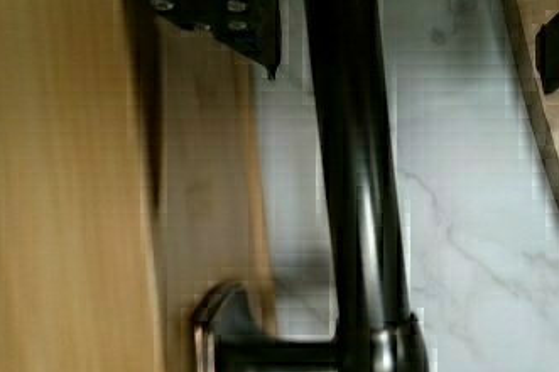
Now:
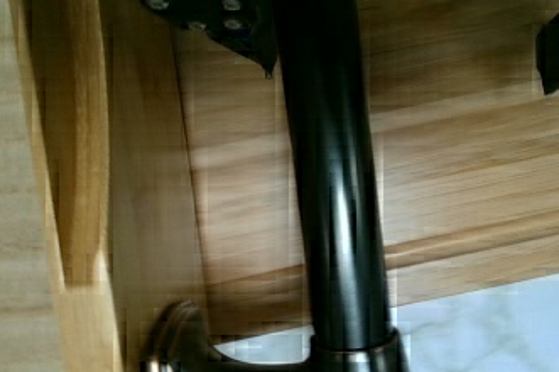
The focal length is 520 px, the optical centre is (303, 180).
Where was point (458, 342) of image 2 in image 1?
out of view
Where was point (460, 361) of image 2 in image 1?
out of view
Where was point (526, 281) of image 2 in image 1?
out of view
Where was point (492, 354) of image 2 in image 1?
out of view
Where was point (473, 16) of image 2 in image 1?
out of view
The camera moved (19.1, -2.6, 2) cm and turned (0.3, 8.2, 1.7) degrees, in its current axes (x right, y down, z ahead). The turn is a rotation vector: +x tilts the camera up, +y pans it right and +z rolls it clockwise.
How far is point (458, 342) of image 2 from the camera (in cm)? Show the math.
In image 1: out of view, so can't triangulate
Estimated depth ≈ 22.7 cm
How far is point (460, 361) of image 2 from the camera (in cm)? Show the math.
In image 1: out of view, so can't triangulate
Estimated depth ≈ 22.8 cm
